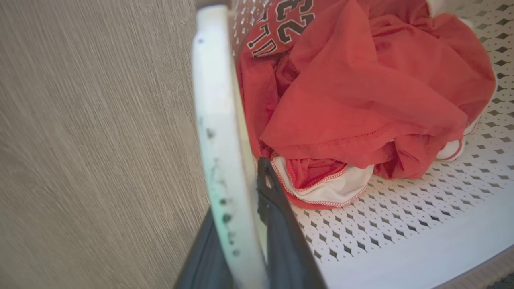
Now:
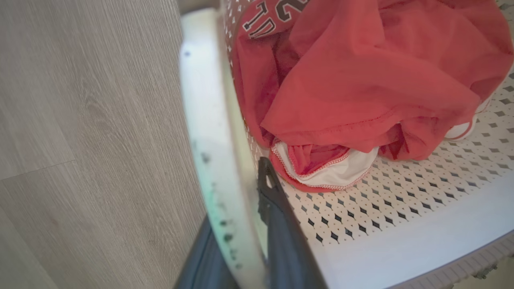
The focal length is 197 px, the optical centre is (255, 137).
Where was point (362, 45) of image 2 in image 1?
moved
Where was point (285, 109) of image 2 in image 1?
moved
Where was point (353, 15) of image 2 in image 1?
moved
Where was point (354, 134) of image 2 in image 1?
moved
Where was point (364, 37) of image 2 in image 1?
moved
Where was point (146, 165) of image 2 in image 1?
[94, 226]
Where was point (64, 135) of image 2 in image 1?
out of view
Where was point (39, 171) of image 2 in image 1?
out of view
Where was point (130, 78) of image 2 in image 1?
[54, 110]
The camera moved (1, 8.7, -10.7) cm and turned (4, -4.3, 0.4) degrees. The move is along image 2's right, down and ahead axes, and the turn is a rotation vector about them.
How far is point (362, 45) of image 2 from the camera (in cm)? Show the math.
Match in image 1: it moved, so can't triangulate
Depth by eye: about 10.0 cm
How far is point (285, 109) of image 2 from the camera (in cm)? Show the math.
Match in image 1: it moved, so can't triangulate
Depth by eye: about 13.9 cm
